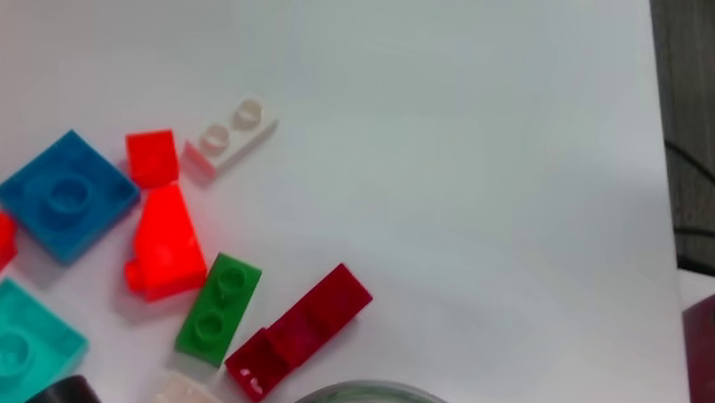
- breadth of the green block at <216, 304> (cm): 1.5
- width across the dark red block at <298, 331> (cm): 1.5
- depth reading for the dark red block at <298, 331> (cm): 24.3
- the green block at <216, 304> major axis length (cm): 3.2
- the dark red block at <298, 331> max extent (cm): 4.8
